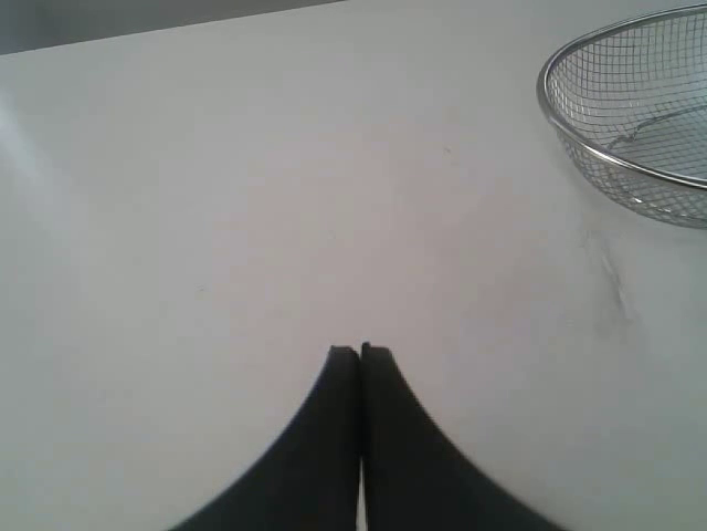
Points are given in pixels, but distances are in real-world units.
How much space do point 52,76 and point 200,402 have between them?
49.3 centimetres

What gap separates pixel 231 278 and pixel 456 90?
0.273 m

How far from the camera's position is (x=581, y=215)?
34.4cm

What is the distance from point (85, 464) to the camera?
24.8 cm

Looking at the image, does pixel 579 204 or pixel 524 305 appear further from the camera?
pixel 579 204

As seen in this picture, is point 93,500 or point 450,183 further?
point 450,183

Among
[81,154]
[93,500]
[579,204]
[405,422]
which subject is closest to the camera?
[405,422]

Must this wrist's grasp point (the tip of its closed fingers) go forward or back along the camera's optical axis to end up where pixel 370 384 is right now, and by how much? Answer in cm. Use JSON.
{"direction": "back", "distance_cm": 2.2}

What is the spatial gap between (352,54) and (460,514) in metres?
0.549

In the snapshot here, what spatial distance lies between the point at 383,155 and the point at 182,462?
26.0 cm

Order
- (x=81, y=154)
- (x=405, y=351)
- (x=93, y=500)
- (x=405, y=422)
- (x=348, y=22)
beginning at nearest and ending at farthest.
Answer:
(x=405, y=422)
(x=93, y=500)
(x=405, y=351)
(x=81, y=154)
(x=348, y=22)

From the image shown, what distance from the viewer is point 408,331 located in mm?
288

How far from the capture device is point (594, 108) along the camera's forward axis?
0.414 meters

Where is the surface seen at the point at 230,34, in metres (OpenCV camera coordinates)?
(-0.143, -0.243, 0.645)

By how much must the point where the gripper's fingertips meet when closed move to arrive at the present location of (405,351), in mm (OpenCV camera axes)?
(26, 24, 158)

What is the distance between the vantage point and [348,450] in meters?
0.079

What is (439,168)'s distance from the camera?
1.303 ft

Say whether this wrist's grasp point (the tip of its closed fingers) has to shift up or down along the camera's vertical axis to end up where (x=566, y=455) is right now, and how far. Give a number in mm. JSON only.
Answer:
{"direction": "down", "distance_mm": 58}

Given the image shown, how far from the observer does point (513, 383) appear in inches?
10.17

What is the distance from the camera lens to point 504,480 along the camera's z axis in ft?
0.737

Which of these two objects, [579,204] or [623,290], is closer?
[623,290]

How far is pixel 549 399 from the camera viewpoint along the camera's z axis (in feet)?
0.820

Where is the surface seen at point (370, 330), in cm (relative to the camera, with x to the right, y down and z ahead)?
(1.0, 4.8, 29.1)

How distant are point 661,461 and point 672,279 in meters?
0.111

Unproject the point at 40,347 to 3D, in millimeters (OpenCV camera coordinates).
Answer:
(-172, 59, 304)

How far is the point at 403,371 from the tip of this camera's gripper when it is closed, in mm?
154

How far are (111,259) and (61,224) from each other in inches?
2.59
